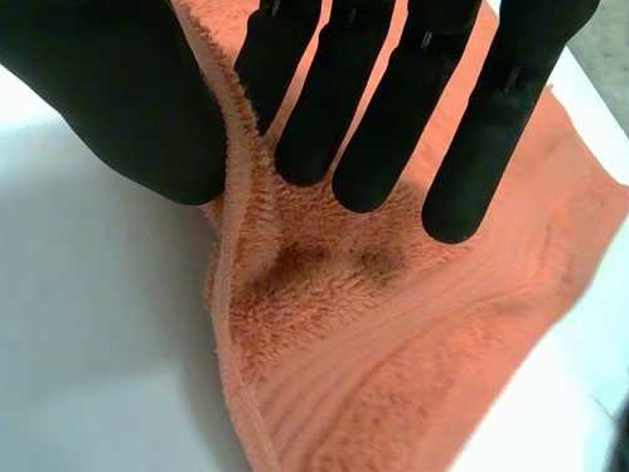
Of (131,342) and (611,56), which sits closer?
(131,342)

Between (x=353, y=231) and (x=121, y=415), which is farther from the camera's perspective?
(x=353, y=231)

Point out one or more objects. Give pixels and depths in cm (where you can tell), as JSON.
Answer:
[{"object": "white table", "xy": [25, 369], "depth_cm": 11.0}, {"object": "orange towel", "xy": [377, 357]}]

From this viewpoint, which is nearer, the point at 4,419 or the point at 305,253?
the point at 4,419

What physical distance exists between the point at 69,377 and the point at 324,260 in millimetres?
84

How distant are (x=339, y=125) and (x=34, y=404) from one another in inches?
3.93

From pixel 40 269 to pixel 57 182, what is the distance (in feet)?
0.078

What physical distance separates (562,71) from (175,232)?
1.647ft

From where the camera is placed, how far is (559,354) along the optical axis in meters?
0.245

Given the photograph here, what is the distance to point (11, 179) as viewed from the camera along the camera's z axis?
4.77 inches

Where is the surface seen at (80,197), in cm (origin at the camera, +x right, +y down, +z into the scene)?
(-6.2, -1.0, 12.9)

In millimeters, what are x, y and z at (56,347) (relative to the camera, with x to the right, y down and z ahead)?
(-61, 26, 115)

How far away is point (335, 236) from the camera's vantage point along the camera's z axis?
0.175 metres

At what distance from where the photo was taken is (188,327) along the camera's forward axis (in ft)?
0.438

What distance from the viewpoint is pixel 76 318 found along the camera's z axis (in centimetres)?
11.9

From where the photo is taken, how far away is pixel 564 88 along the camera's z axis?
486mm

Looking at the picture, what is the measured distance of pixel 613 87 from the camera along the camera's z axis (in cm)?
54.5

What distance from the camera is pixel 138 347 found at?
125 mm
